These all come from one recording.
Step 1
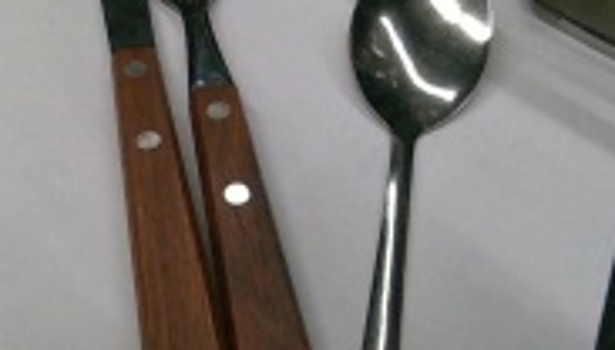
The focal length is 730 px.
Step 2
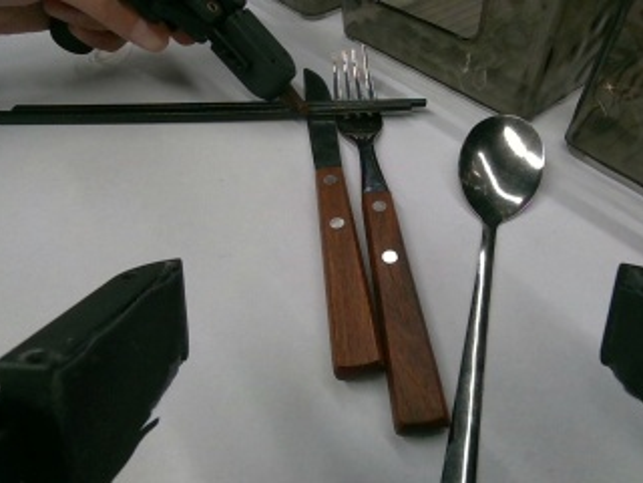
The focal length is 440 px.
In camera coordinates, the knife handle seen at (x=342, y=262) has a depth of 0.159 m.
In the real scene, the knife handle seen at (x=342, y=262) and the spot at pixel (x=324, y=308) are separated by 0.018 m, point to point.
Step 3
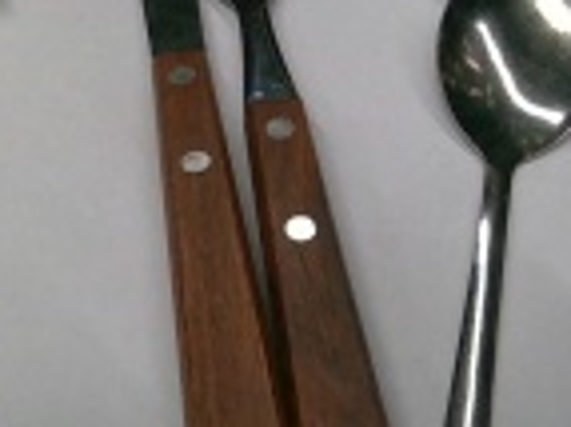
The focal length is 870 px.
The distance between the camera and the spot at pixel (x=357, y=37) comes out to 0.210 m.
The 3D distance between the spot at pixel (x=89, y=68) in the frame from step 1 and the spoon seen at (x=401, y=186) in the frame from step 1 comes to 0.091 m.
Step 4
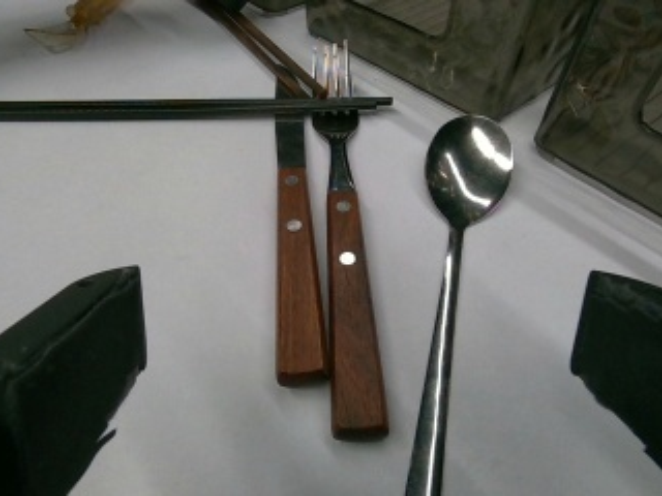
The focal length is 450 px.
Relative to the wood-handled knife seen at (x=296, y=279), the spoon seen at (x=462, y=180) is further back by 0.030 m.
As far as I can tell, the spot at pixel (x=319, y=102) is 0.228 m from the camera.
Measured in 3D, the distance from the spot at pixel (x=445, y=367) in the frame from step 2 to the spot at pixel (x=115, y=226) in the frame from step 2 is 0.152 m.
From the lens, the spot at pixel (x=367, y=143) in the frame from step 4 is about 0.219 m away.
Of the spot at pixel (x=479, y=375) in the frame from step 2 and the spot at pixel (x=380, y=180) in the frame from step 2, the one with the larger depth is the spot at pixel (x=380, y=180) in the frame from step 2.
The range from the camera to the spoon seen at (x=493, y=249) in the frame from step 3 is 0.170 m.
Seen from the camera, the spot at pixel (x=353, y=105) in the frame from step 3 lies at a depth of 0.196 m.
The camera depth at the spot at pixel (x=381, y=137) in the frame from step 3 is 0.189 m.
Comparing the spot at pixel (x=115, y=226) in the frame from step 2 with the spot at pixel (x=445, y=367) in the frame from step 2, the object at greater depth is the spot at pixel (x=115, y=226) in the frame from step 2.
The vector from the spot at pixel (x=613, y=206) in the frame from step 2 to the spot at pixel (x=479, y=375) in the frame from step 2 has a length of 0.100 m.
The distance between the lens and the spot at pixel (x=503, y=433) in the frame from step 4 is 0.132 m.
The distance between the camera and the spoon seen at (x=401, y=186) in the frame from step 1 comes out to 0.177 m.
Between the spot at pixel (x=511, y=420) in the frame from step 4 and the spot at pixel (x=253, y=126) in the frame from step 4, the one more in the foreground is the spot at pixel (x=511, y=420) in the frame from step 4.
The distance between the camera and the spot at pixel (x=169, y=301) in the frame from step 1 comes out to 0.143 m.
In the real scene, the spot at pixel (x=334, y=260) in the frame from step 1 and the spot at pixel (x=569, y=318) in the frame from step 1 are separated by 0.048 m, point to point.
